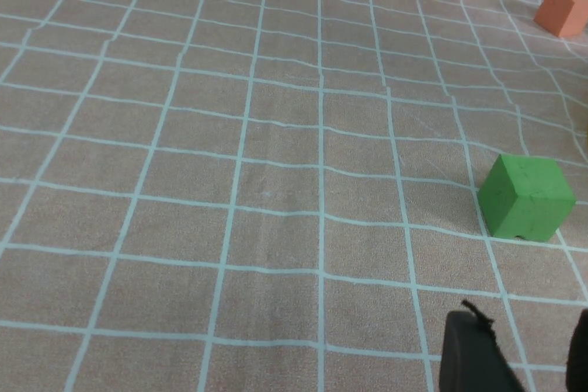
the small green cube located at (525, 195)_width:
5.6cm
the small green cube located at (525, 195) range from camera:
28.3cm
